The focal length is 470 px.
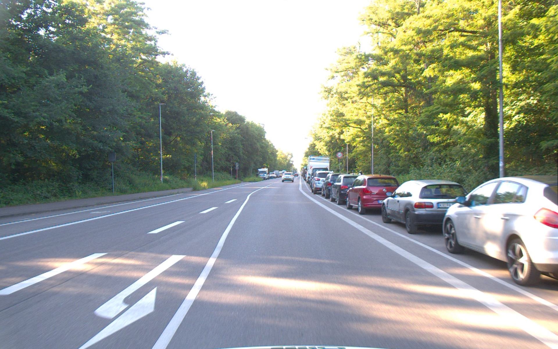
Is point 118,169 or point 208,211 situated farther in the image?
point 118,169

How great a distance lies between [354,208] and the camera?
20140 millimetres

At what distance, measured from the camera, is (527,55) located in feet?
65.3

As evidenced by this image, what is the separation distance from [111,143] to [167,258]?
24786 mm

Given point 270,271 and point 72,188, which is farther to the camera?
point 72,188

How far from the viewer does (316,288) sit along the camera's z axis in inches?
247

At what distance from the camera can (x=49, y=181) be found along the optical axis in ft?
95.0

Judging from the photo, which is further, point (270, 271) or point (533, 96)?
point (533, 96)

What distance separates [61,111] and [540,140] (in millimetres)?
22986

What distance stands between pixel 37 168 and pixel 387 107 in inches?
1043

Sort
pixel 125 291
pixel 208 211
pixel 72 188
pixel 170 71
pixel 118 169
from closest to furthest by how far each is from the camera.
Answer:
1. pixel 125 291
2. pixel 208 211
3. pixel 72 188
4. pixel 118 169
5. pixel 170 71

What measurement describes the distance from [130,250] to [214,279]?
9.92ft

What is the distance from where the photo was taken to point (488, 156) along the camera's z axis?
21497mm

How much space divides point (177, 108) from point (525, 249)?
5266 centimetres

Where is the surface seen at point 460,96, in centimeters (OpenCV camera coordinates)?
(801, -324, 2123)

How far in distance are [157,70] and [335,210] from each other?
3667cm

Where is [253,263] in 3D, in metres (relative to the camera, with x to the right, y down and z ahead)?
(-0.50, 1.49, 7.97)

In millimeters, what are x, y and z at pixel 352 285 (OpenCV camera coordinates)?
(959, 1503, 6522)

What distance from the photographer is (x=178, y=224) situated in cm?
1385

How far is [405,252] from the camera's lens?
911cm

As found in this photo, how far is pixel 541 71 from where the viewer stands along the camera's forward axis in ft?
59.7

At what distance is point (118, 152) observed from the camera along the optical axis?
122 ft

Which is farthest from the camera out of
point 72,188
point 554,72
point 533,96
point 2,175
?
point 72,188
